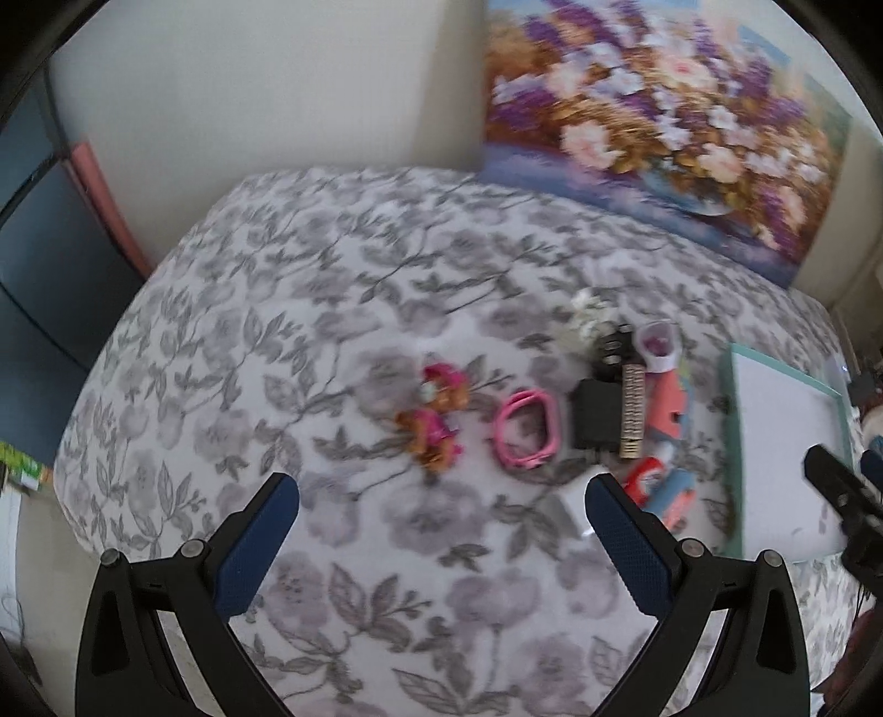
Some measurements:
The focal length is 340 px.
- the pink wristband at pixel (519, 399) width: 0.052 meters
